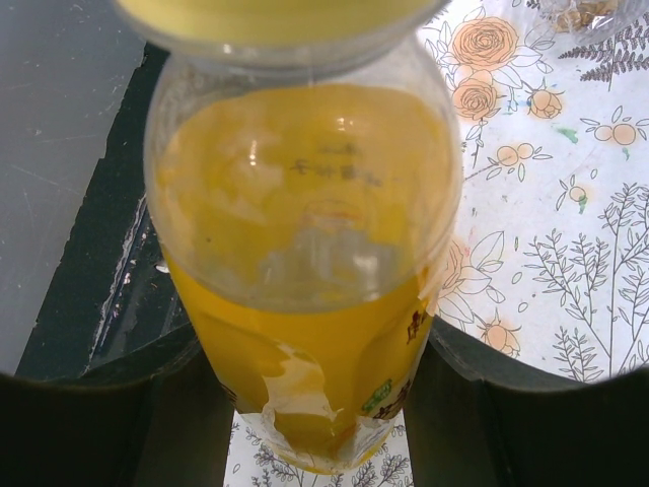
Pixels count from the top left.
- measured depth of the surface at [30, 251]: 12 inches.
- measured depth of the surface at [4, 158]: 13 inches.
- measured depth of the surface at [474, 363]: 3 inches.
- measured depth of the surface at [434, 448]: 4 inches.
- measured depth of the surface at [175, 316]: 10 inches.
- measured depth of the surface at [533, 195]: 9 inches.
